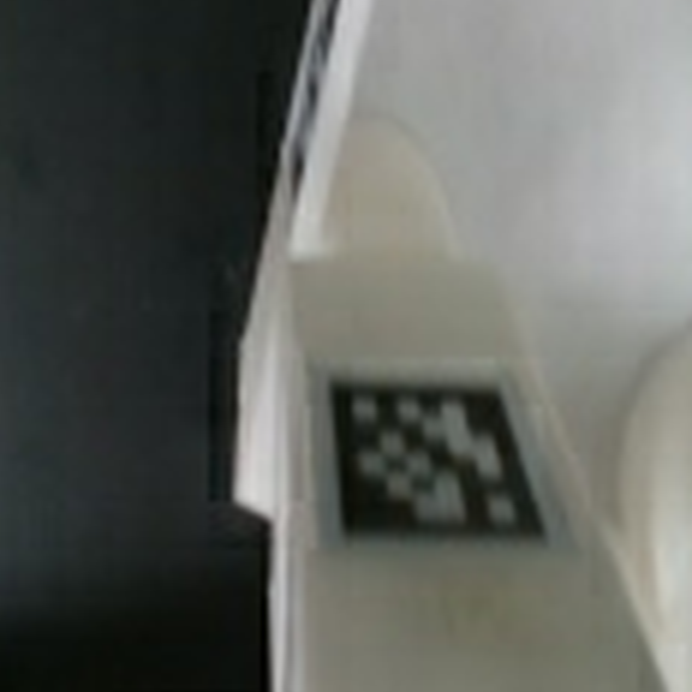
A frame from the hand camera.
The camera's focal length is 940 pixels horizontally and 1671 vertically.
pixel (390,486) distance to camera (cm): 9.4
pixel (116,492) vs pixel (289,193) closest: pixel (289,193)
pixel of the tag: (426,456)
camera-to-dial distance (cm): not in frame
